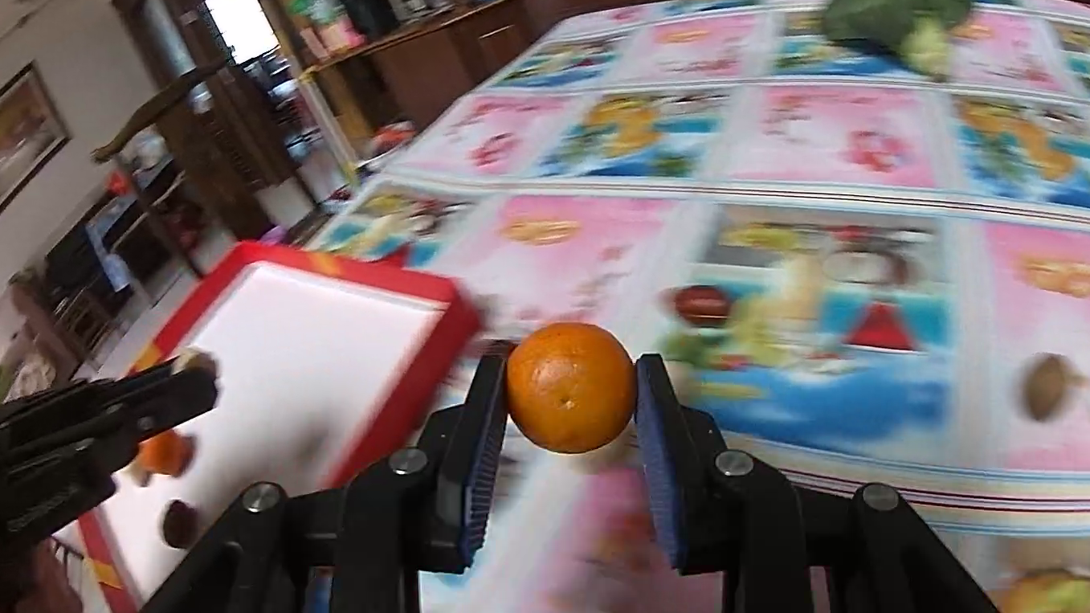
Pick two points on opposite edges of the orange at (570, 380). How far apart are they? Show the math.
True size ~ 3.1 cm
Edges: (570, 322), (570, 453)
Apparent size = 453 - 322 = 131 px
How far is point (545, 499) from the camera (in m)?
0.15
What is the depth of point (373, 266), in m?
0.26
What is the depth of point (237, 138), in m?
2.95
